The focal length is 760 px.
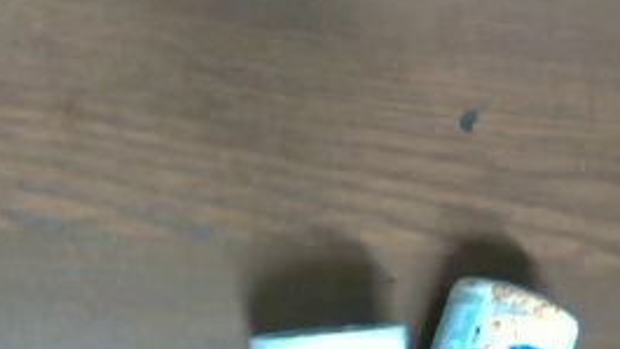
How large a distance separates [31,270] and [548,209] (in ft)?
1.01

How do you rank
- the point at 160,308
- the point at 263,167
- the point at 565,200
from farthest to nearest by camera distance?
1. the point at 565,200
2. the point at 263,167
3. the point at 160,308

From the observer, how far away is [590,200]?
19.37 inches

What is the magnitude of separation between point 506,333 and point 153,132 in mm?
220

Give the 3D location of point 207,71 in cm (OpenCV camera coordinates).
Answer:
(-6.3, -6.2, 45.5)

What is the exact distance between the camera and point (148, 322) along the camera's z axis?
1.370ft

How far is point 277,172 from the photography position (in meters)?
0.45

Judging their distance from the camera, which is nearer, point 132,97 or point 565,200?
point 132,97

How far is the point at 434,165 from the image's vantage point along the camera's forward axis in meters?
0.47

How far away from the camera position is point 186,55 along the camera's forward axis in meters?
0.45

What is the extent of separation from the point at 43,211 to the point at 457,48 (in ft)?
0.90

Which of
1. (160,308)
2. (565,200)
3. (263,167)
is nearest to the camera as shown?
(160,308)

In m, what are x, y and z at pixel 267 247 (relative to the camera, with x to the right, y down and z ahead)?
(-0.026, 0.041, 0.441)

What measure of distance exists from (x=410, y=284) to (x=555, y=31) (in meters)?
0.20

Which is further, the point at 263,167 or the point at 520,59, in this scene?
the point at 520,59

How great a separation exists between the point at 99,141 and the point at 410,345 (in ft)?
0.70

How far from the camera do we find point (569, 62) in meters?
0.51

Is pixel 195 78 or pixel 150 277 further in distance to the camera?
pixel 195 78

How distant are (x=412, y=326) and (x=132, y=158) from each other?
0.619 feet

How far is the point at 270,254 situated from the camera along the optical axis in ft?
1.45

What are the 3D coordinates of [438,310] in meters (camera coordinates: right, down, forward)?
(0.072, 0.078, 0.456)

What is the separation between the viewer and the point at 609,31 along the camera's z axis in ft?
1.71

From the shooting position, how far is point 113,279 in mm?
418
